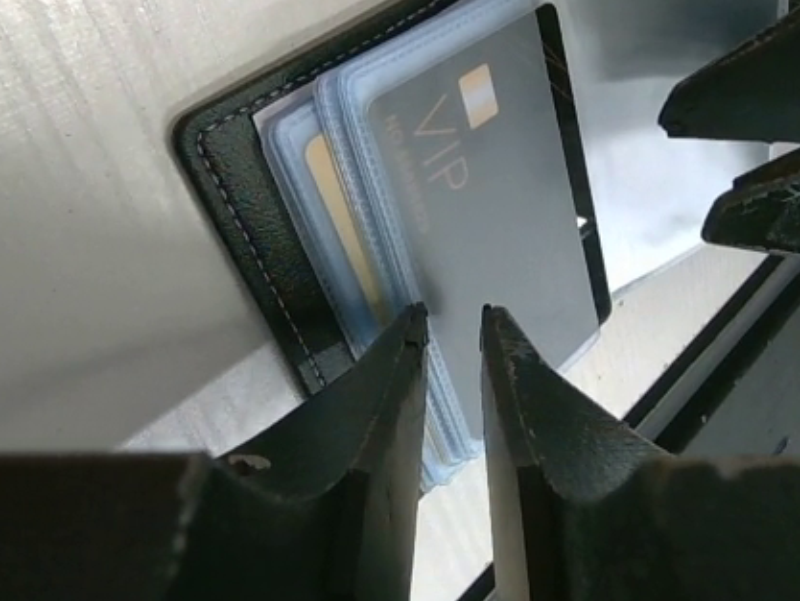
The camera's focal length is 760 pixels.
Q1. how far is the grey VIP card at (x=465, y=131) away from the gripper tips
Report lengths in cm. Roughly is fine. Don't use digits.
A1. four centimetres

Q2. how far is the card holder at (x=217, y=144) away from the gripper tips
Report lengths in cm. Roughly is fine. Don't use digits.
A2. six centimetres

